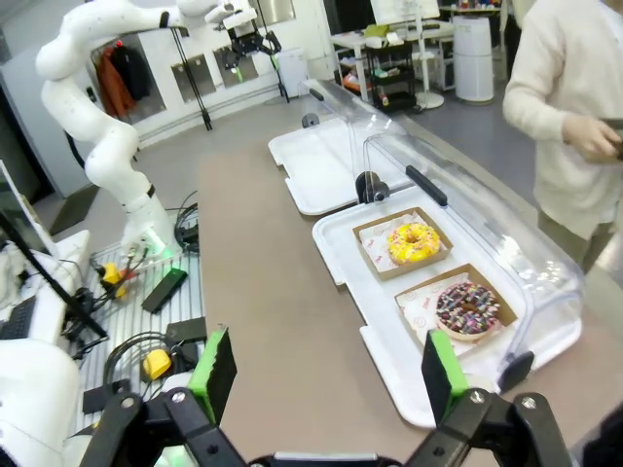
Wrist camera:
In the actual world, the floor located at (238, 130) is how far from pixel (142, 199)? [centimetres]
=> 273.6
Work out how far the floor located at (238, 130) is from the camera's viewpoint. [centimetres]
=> 346.7
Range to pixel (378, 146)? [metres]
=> 0.560
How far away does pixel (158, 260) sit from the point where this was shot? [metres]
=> 1.003
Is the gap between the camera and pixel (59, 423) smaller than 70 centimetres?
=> yep
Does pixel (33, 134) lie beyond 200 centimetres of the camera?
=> yep
